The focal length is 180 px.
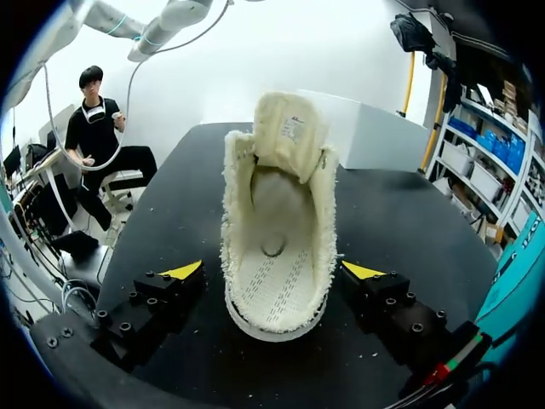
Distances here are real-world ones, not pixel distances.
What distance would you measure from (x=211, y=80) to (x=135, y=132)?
0.83 m

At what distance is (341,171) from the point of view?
0.33 m

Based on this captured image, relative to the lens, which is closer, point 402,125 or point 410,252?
point 410,252

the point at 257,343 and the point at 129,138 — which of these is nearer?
the point at 257,343

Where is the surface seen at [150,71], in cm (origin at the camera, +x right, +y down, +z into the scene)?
(-97.4, -103.4, 86.9)

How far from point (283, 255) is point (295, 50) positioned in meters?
1.51

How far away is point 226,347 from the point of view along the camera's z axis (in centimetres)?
9.5

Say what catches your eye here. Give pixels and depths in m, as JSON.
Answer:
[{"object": "shoe", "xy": [277, 256], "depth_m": 0.154}]

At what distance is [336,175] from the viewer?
1.038 feet

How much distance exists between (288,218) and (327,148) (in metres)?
0.09

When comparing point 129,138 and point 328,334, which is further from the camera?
point 129,138

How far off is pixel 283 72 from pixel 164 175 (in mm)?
1318

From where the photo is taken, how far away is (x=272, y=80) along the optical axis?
1165 mm

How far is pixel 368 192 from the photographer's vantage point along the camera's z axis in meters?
0.28

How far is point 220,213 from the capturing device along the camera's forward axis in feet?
0.69

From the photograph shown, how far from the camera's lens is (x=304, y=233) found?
182 millimetres

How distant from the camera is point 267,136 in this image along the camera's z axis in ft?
0.57

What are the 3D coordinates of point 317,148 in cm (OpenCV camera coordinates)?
(3.7, -4.6, 14.7)
